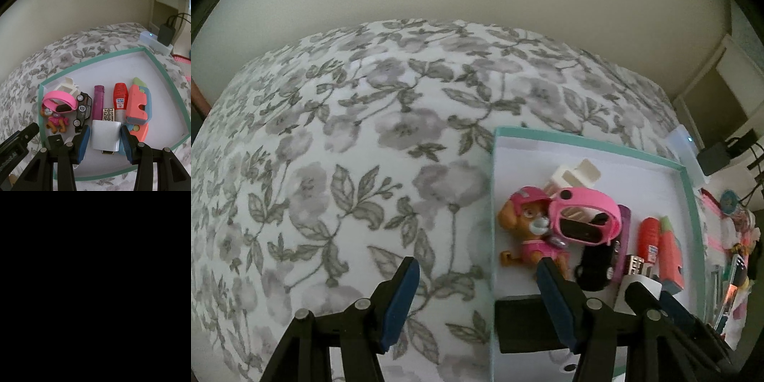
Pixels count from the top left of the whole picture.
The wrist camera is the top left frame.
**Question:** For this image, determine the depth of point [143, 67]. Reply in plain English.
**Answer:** Approximately 19.1 cm.

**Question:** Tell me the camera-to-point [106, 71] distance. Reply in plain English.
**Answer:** That's 20.6 cm.

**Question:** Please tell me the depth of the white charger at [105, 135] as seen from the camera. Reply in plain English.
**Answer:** The camera is 11.3 cm from the white charger at [105, 135].

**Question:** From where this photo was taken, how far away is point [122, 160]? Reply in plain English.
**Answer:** The camera is 12.4 cm from point [122, 160].

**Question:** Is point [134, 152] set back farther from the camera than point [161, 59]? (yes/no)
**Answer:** no

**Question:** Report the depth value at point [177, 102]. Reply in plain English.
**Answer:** Depth: 12.6 cm.

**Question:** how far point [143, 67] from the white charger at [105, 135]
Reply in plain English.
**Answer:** Close to 17.9 cm.

